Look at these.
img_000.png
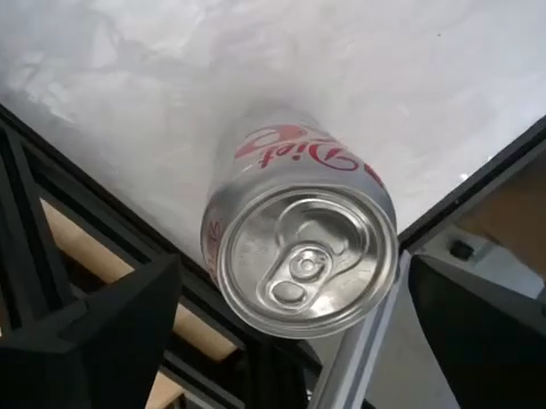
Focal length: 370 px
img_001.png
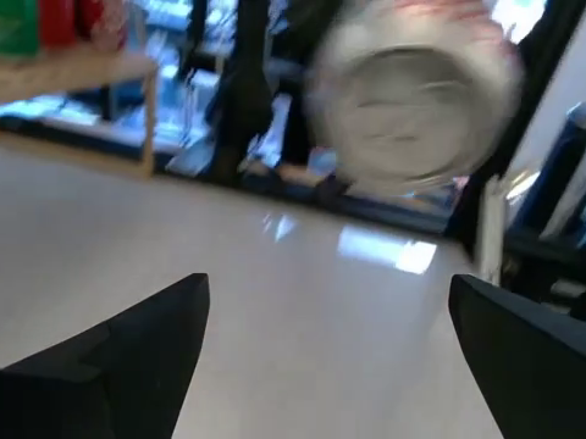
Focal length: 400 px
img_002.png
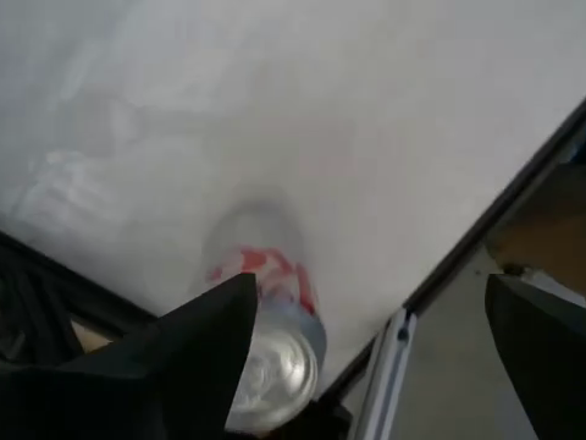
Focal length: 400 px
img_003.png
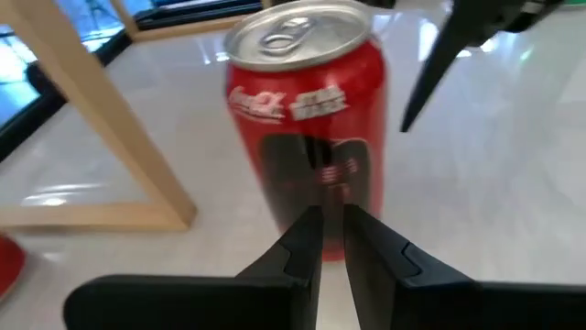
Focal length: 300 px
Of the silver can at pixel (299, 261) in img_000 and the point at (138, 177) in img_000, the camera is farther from the point at (138, 177) in img_000.
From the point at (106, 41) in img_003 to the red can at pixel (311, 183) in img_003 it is 20.8 in.
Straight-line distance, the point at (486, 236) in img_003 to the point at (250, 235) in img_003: 5.5 in.
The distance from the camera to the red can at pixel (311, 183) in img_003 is 4.4 in.
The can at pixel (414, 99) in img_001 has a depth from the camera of 10.7 in.
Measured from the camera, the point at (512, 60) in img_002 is 9.8 in away.
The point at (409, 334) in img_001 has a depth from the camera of 15.4 in.
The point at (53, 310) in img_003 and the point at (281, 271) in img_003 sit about 7.9 in from each other.
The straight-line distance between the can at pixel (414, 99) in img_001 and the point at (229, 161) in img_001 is 14.0 in.
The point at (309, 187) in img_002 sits 10.4 in from the camera.
